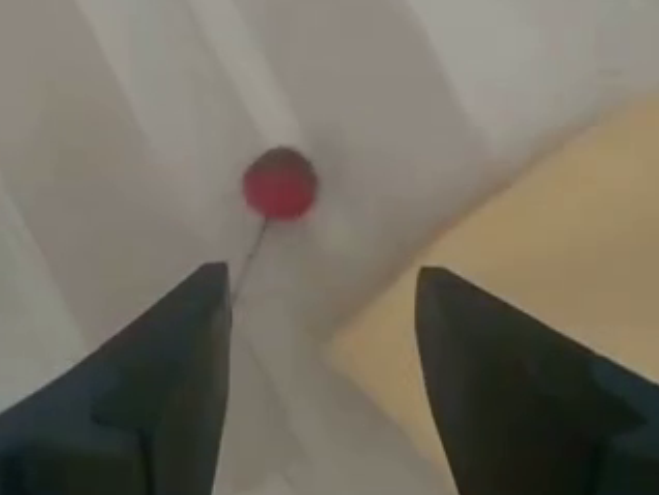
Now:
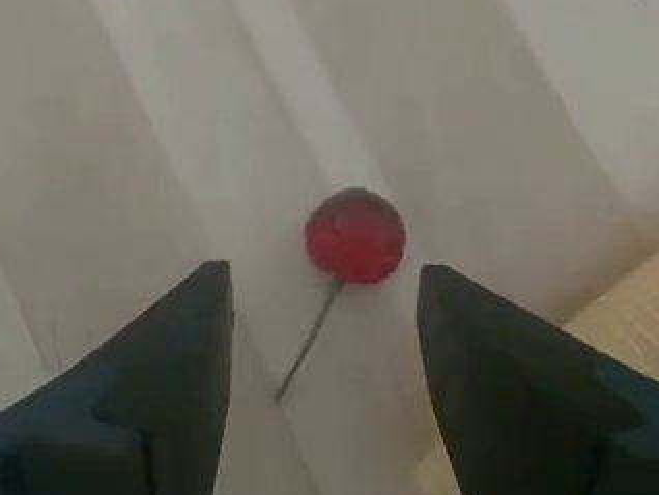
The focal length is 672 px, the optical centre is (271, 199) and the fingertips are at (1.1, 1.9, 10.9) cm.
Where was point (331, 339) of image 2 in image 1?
[265, 263]
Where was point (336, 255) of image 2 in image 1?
[267, 201]
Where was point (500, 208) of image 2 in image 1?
[393, 155]
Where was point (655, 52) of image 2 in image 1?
[517, 29]
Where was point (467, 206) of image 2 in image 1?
[368, 155]
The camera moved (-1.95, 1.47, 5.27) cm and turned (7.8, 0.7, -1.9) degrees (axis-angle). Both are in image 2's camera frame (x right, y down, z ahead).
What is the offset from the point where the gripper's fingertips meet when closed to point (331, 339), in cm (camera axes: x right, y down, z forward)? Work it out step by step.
Match in image 1: (265, 263)
Lens distortion: small
Without the rotation = (265, 263) rotated by (-7.8, -0.7, 1.9) degrees = (253, 357)
Parallax in x = 253 - 331 = -78 px
Pixels from centre = 253 - 271 = -18 px
Depth = (focal length * move right - pixels from centre * move ahead) / parallax = (672 * (-1.95) - (-18) * 5.27) / (-78) = (-1310.4 - (-94.86)) / (-78) = -1215.54 / (-78) = 15.6 cm
Right of the camera = (x - centre x) * depth / focal length = (331 - 271) * 15.6 / 672 = 1.4 cm
Down from the camera = (y - centre y) * depth / focal length = (339 - 199) * 15.6 / 672 = 3.2 cm
Offset = (right, down, depth) - fingertips = (1.4, 3.2, 15.6) - (1.1, 1.9, 10.9) = (0.3, 1.3, 4.7) cm
If I closed now, would that point be between the fingertips? no
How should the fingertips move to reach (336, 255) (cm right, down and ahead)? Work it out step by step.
Match in image 1: (267, 201)
Lens distortion: small
Without the rotation = (267, 201) rotated by (-7.8, -0.7, 1.9) degrees = (257, 293)
Parallax in x = 257 - 336 = -79 px
Pixels from centre = 257 - 271 = -14 px
Depth = (focal length * move right - pixels from centre * move ahead) / parallax = (672 * (-1.95) - (-14) * 5.27) / (-79) = (-1310.4 - (-73.78)) / (-79) = -1236.62 / (-79) = 15.7 cm
Right of the camera = (x - centre x) * depth / focal length = (336 - 271) * 15.7 / 672 = 1.5 cm
Down from the camera = (y - centre y) * depth / focal length = (255 - 199) * 15.7 / 672 = 1.3 cm
Offset = (right, down, depth) - fingertips = (1.5, 1.3, 15.7) - (1.1, 1.9, 10.9) = (0.4, -0.6, 4.8) cm
If I closed now, would that point be between the fingertips? no
